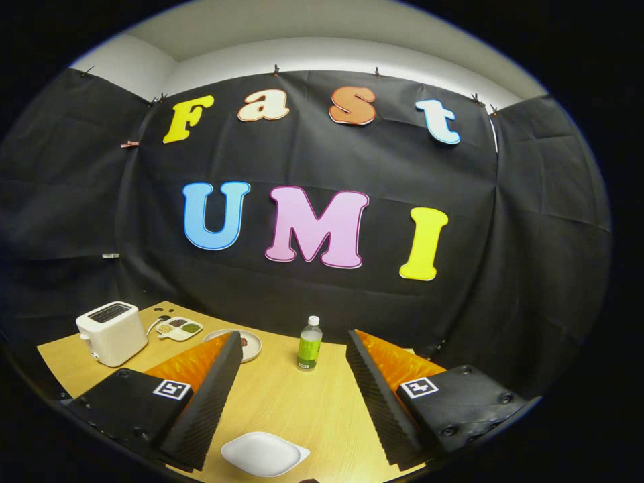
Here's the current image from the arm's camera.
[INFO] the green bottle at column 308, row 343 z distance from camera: 22.1 in
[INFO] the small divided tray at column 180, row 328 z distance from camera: 26.1 in
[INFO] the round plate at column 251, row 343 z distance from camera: 26.8 in
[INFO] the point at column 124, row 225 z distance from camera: 34.4 in
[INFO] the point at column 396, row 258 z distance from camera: 31.9 in
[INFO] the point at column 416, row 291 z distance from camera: 32.1 in
